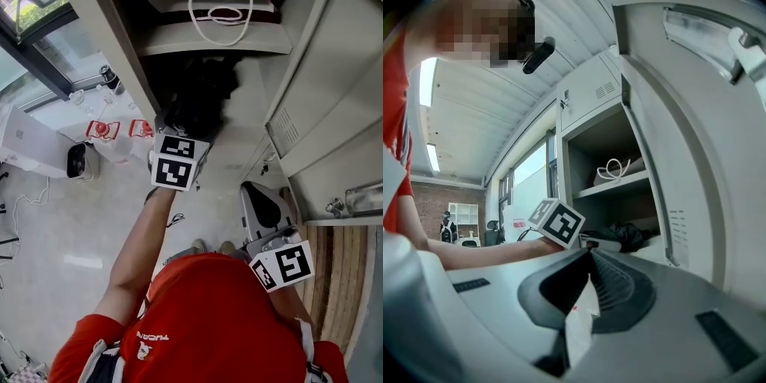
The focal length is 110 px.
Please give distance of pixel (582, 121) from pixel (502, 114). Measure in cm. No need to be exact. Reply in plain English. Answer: ~214 cm
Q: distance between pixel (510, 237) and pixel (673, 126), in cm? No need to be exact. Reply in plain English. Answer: ~147 cm
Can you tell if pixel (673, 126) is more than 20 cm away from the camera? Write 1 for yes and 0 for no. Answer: 0
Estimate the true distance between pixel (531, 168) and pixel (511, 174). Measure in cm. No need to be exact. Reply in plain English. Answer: They're about 99 cm apart.
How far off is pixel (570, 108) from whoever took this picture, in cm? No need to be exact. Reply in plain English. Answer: 40 cm or so.
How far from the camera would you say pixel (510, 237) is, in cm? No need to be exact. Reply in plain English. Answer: Estimated at 115 cm.
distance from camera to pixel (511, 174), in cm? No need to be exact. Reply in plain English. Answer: 275 cm from the camera.
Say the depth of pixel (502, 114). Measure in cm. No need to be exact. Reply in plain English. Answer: It's 163 cm away.
